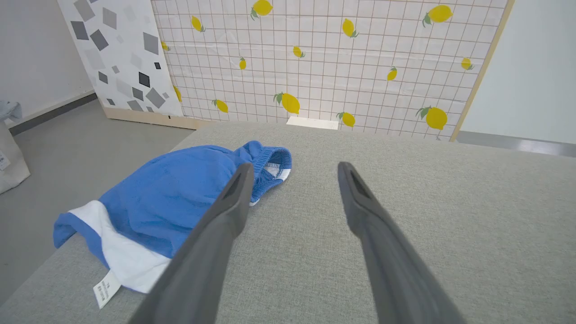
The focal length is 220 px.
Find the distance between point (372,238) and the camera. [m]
Point (372,238) appears at a camera distance of 0.072m.
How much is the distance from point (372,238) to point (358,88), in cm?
The 3D distance between point (372,238) and point (358,88) comes to 87.4cm.
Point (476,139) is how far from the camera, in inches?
The depth of point (476,139) is 40.1in.
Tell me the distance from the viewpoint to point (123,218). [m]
The estimated depth of point (123,218) from the camera is 0.244m.
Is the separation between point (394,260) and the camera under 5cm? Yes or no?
No.
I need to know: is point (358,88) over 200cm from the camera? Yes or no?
No.
